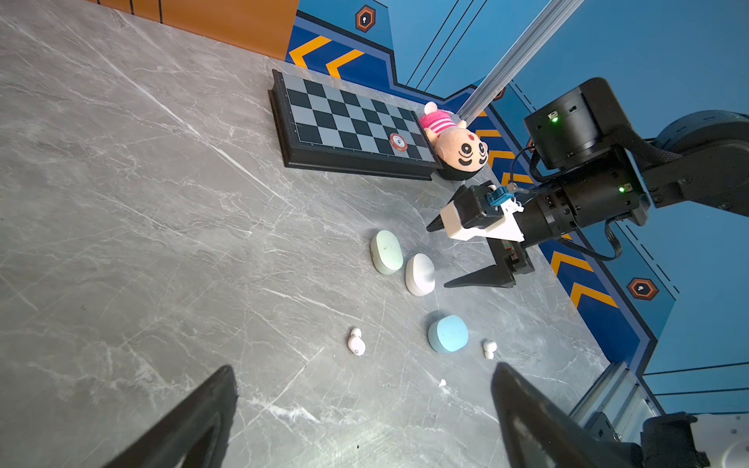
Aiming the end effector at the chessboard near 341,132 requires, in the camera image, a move up.
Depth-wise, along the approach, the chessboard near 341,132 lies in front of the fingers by 0.391 m.
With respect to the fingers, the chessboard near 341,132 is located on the left.
